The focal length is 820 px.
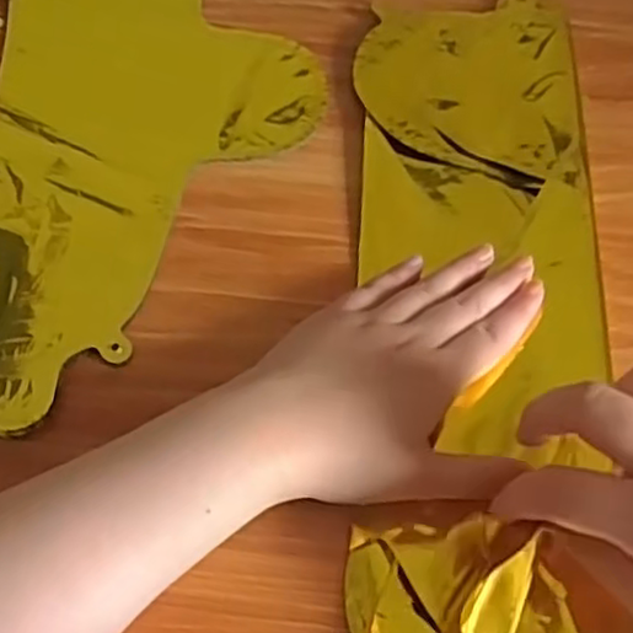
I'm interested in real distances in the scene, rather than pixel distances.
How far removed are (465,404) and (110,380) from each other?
0.572 feet

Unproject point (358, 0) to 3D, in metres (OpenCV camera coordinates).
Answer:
(0.024, -0.190, 0.520)

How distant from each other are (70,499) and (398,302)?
18.0 centimetres

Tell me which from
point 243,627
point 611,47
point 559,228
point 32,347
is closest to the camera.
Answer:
point 243,627

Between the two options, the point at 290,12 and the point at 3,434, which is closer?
the point at 3,434

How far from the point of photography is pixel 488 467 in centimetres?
35.3

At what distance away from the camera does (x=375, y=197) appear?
452 mm

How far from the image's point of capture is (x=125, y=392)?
400 millimetres

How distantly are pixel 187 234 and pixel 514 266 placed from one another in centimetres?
16.8

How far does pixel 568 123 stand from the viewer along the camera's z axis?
1.556 ft

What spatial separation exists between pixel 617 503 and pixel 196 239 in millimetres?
243

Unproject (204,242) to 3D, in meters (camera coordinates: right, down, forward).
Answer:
(-0.060, -0.038, 0.434)

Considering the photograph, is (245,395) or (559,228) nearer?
(245,395)

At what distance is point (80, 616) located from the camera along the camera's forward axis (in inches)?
11.65

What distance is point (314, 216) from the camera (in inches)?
17.60

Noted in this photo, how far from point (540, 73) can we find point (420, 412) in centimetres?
23.3

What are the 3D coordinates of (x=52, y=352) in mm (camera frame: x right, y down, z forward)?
(-130, 18, 393)

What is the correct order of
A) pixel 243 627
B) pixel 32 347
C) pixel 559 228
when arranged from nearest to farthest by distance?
1. pixel 243 627
2. pixel 32 347
3. pixel 559 228

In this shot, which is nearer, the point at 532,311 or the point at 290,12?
the point at 532,311

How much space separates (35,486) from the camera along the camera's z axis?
0.319 meters

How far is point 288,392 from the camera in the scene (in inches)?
13.57

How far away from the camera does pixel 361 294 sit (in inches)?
15.95

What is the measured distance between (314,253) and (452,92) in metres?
0.131
